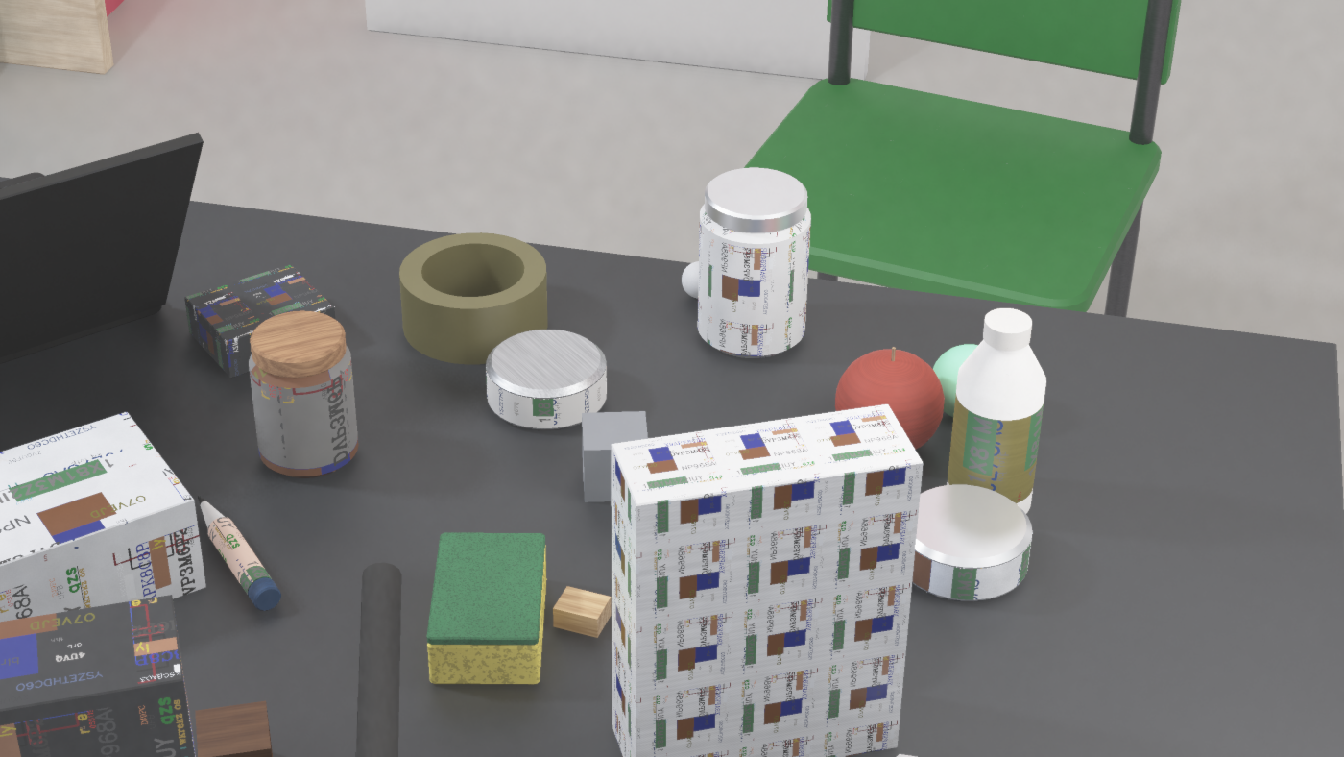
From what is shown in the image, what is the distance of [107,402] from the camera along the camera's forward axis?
1582 mm

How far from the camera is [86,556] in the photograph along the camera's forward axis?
1349mm

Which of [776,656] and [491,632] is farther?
[491,632]

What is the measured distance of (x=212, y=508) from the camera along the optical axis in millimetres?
1458

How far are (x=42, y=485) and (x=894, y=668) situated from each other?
54.0cm

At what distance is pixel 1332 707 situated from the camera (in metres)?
1.330

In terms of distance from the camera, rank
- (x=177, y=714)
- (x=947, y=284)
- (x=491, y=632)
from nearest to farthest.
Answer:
(x=177, y=714) → (x=491, y=632) → (x=947, y=284)

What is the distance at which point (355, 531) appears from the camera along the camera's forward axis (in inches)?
57.54

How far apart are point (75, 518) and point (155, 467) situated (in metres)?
0.065

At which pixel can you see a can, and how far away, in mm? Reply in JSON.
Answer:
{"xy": [545, 379], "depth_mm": 1548}

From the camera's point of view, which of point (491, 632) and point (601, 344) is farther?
point (601, 344)

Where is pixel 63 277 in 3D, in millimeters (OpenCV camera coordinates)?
(-426, -71, 1559)

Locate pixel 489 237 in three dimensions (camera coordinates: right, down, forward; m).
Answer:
(-0.138, -0.106, 1.683)

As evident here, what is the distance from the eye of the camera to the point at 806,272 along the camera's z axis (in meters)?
1.622

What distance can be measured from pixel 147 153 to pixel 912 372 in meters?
0.531

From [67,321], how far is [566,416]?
14.93 inches

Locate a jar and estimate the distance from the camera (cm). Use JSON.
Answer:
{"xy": [754, 262], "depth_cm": 158.4}

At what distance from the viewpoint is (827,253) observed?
95.53 inches

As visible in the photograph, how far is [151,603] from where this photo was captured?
109.7cm
